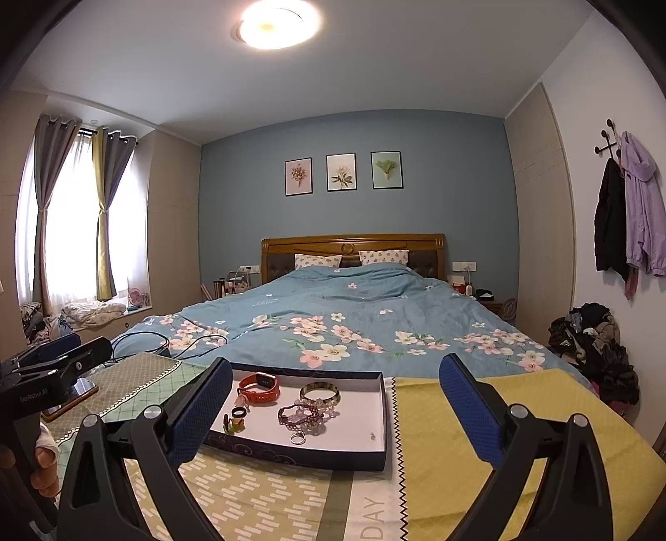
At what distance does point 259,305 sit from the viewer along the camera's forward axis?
1.260 m

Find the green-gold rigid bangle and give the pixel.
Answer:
(319, 392)

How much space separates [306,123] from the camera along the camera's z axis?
2363 millimetres

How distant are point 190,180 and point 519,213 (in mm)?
3706

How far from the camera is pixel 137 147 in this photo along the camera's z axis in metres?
1.910

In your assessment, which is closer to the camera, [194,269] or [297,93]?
[297,93]

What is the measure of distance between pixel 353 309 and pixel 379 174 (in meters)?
1.666

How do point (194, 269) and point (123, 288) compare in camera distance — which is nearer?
point (123, 288)

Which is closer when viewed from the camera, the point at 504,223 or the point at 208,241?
the point at 504,223

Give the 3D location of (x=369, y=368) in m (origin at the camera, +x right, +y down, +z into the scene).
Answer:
(0.088, 0.201, 0.613)

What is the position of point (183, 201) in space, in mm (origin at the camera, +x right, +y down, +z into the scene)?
(-1756, -1009, 2479)

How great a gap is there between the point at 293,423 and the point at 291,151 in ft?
8.936

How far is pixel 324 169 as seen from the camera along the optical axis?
240.2cm

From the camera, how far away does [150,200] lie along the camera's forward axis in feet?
6.495

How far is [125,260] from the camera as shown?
2.053 m

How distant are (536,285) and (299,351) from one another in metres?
2.224

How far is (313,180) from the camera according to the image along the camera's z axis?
8.008ft

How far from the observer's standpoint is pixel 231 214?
2.681m
